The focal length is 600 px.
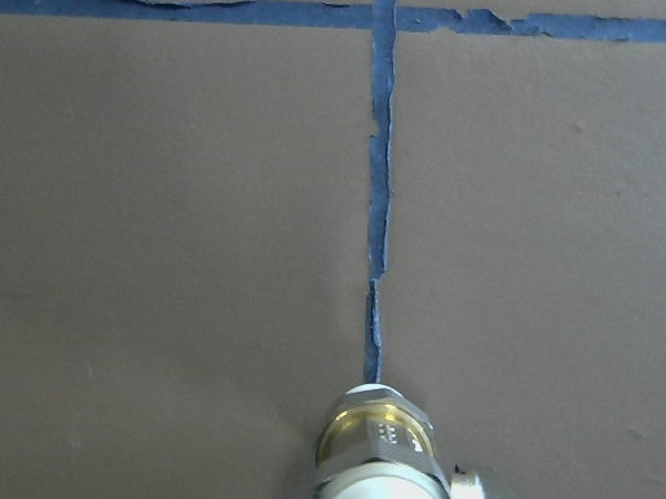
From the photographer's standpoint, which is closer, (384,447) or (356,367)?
(384,447)

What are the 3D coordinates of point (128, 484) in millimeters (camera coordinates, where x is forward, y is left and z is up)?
(233, 79, -91)

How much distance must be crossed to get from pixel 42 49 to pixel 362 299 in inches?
6.23

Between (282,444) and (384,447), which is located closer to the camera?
(384,447)

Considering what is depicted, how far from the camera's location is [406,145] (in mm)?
240

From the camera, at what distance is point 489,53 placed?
0.242 metres

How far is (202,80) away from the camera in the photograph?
23.7 cm

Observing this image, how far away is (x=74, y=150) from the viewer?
0.770 feet

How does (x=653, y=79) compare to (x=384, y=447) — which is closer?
(x=384, y=447)

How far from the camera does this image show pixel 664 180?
245mm

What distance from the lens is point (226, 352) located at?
23.6 centimetres

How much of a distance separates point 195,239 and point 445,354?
109mm

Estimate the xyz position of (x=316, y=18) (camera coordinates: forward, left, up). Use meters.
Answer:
(0.239, 0.007, 0.092)

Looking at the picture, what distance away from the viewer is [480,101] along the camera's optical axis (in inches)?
9.52

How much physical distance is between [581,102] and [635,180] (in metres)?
0.039

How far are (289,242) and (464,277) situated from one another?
2.82 inches

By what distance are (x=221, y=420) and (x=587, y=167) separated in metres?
0.178

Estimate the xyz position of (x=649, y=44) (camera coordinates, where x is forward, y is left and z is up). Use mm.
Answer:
(245, -130, 84)

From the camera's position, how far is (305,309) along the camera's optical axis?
0.779 ft

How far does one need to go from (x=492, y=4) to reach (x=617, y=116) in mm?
69

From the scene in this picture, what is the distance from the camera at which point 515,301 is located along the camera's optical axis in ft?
0.792
